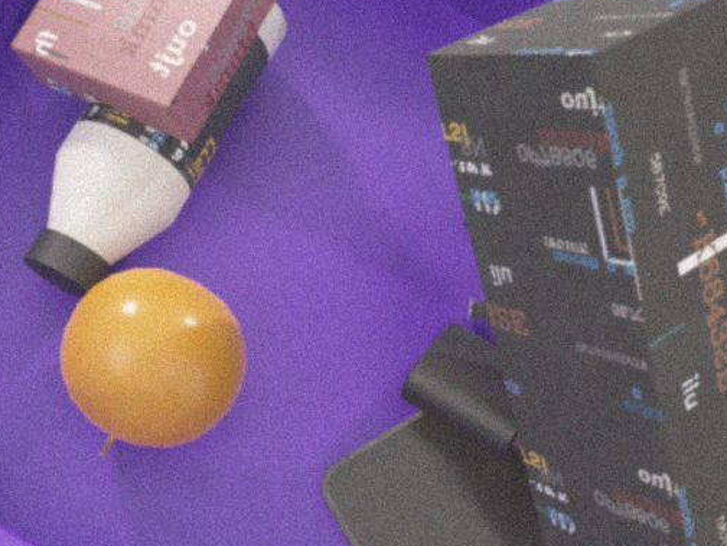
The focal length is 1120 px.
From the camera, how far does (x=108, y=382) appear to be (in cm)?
36.9

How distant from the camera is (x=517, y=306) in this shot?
14.21 inches

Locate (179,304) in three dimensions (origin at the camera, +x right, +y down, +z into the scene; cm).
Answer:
(-6.2, 1.0, 37.7)

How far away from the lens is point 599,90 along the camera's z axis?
0.962ft

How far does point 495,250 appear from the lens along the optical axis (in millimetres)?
357

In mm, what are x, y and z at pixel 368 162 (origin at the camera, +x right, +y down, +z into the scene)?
(2, -46, 468)

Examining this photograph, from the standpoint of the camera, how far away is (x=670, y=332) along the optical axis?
0.325 m

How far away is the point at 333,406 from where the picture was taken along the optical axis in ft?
1.439

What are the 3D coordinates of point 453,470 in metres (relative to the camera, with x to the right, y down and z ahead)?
(0.034, 0.075, 0.431)

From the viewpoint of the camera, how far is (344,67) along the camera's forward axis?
18.82 inches

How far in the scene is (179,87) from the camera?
377mm

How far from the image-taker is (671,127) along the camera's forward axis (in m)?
0.312
